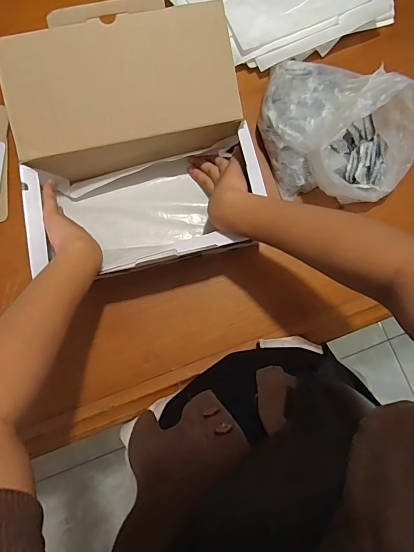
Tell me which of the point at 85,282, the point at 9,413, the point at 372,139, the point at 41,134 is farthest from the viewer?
the point at 372,139

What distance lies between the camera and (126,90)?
17.85 inches

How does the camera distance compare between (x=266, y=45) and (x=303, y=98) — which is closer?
(x=303, y=98)

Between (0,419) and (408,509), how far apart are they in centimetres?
23.6

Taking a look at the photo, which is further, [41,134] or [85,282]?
[41,134]

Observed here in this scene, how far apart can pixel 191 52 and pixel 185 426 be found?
407 mm

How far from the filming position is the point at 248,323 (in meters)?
0.53

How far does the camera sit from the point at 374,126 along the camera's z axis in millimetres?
527

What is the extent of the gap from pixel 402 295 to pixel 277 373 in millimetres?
140

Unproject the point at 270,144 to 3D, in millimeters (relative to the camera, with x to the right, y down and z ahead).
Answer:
(90, -189, 529)

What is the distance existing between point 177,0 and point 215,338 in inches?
20.34

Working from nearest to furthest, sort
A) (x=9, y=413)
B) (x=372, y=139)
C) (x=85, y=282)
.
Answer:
(x=9, y=413)
(x=85, y=282)
(x=372, y=139)

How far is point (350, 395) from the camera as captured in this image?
0.33m

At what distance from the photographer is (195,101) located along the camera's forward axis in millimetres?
464

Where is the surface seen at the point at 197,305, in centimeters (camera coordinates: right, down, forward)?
(-1.4, 3.5, 53.1)

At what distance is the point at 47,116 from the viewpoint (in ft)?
1.44

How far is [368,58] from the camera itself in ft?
1.88

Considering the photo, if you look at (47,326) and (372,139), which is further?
(372,139)

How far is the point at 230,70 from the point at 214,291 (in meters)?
0.29

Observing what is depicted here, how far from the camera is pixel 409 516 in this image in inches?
7.69

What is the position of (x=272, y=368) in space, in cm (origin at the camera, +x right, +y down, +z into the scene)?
(6.3, 8.6, 40.2)

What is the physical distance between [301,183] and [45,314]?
0.37 metres

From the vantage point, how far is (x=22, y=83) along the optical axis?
0.41 meters
